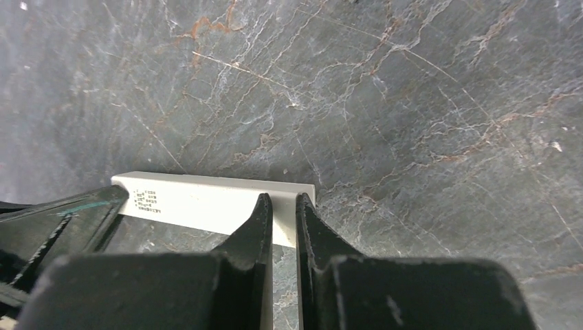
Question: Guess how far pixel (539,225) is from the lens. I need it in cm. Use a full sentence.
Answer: The camera is separated from pixel (539,225) by 12.0 cm.

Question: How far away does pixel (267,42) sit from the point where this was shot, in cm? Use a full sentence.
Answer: Pixel (267,42) has a depth from the camera of 16.3 cm.

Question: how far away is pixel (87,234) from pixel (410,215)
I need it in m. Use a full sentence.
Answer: The Euclidean distance from pixel (410,215) to pixel (87,234) measures 0.201 m.

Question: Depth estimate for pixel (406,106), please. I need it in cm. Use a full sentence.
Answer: Relative to the camera, pixel (406,106) sits at a depth of 13.6 cm.

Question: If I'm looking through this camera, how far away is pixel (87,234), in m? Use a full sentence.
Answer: In this image, the depth of pixel (87,234) is roughly 0.196 m.

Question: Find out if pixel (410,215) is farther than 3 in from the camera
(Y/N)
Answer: Y

